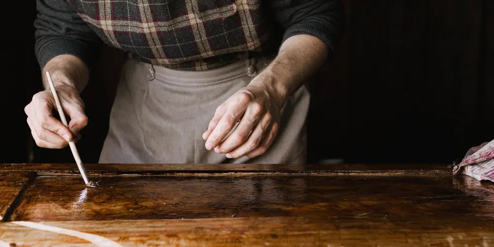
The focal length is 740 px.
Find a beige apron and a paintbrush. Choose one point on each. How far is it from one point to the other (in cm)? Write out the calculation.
Beige apron: at (186, 115), depth ≈ 146.0 cm
Paintbrush: at (70, 143), depth ≈ 119.3 cm
Difference in the image plane ≈ 17.4 cm
Depth difference = 146.0 - 119.3 = 26.7 cm
Total distance = √(difference in the image plane² + depth difference²) = √(17.4² + 26.7²) = 31.9 cm
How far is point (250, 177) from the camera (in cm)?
119.9
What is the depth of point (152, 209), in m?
1.057
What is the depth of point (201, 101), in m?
1.455
